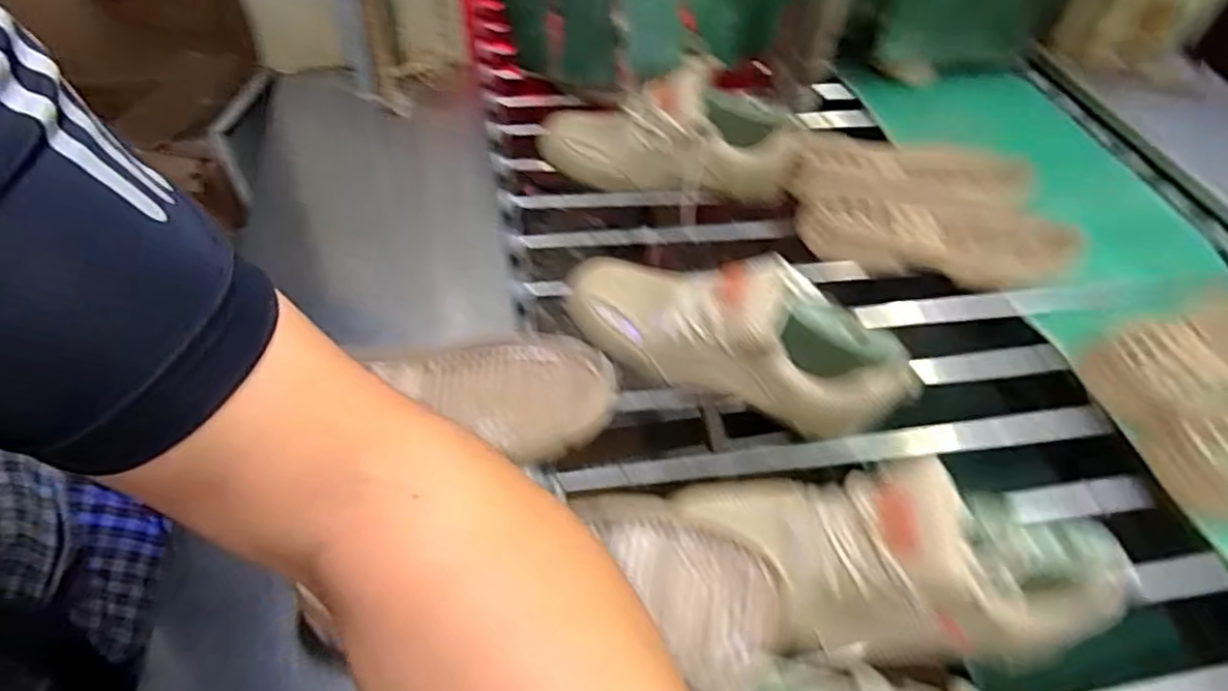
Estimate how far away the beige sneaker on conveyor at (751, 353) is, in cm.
54.4
